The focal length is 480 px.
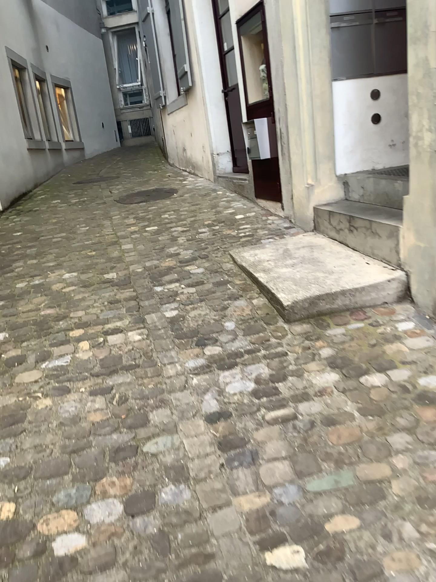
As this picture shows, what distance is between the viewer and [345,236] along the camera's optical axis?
2994mm

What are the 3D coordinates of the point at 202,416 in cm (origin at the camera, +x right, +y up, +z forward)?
(-6, -50, 185)

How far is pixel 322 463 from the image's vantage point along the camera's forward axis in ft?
5.21

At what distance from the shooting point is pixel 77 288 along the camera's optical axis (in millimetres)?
3100

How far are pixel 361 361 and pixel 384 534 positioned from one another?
0.81 metres

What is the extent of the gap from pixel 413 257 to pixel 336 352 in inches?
24.7

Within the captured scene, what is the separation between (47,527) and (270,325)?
1.32m

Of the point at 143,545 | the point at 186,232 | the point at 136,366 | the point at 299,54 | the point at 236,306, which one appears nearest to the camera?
the point at 143,545

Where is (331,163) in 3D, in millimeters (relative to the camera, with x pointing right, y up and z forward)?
(816, 860, 3449)

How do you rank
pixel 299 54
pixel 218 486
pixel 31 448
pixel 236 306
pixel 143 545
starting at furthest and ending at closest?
1. pixel 299 54
2. pixel 236 306
3. pixel 31 448
4. pixel 218 486
5. pixel 143 545

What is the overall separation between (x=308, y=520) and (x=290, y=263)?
5.50 feet

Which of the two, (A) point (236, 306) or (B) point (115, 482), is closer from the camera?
(B) point (115, 482)

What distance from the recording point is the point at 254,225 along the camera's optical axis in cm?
387

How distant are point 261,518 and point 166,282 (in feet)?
5.90

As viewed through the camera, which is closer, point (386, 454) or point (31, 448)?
point (386, 454)

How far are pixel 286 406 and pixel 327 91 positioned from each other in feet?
7.76

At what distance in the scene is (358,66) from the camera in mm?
3295

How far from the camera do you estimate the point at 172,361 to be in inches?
86.7

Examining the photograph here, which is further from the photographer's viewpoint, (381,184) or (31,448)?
(381,184)

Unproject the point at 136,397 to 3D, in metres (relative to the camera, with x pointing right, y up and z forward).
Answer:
(-0.33, -0.46, 1.98)

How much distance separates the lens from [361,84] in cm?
333

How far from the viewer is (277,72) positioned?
3.35 m

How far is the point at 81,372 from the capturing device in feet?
7.15
